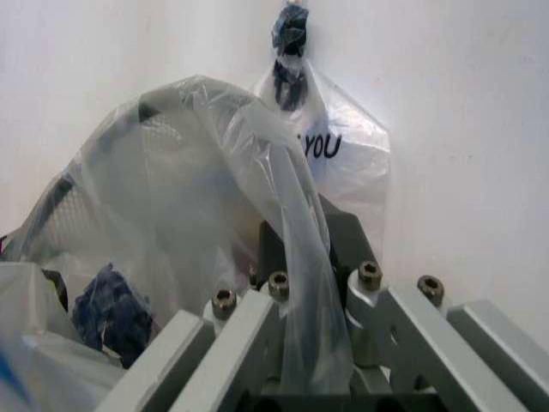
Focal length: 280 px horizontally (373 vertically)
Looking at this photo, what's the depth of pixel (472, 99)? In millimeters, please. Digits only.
341

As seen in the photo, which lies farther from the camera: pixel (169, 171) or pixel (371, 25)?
pixel (371, 25)

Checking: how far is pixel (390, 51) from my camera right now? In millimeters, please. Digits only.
371

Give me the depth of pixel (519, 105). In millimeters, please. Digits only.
324

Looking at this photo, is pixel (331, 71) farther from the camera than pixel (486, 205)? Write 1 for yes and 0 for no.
1

